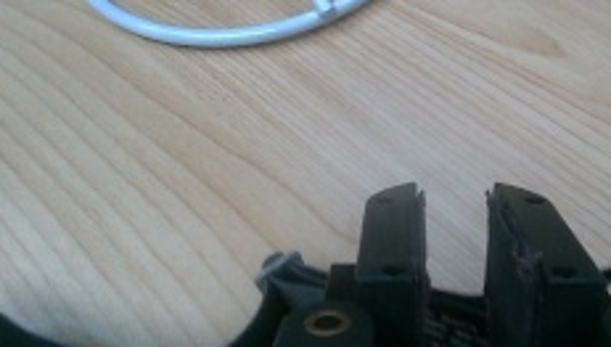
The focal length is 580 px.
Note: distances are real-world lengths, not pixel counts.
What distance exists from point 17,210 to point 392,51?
0.409 ft

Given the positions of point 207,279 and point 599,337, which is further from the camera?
point 207,279

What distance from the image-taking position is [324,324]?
74 mm

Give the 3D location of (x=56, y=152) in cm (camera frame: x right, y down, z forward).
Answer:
(-7.5, -0.6, 19.1)

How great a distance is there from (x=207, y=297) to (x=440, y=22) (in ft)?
0.39

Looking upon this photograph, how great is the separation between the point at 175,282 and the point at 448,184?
0.08m

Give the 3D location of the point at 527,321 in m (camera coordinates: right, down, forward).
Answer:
(0.030, 0.020, 0.074)

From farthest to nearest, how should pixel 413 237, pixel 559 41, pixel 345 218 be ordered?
1. pixel 559 41
2. pixel 345 218
3. pixel 413 237

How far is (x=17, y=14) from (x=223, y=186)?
0.11 m

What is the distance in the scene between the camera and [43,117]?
19.8cm

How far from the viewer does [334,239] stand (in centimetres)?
16.4

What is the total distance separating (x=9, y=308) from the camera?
0.547 ft

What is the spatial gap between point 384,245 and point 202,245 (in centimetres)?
9.4

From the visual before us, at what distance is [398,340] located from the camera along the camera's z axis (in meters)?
0.08

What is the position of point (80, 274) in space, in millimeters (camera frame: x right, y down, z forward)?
(-61, 28, 169)

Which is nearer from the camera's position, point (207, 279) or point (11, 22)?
point (207, 279)

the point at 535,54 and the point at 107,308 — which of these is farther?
the point at 535,54

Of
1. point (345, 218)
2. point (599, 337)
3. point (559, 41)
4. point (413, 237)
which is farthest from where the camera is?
point (559, 41)

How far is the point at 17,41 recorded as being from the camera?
0.711 ft

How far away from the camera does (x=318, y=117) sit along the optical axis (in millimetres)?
185

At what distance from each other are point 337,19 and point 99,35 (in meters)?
0.08

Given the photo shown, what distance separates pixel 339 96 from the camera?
7.39 inches

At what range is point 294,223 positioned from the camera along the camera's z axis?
0.551 feet
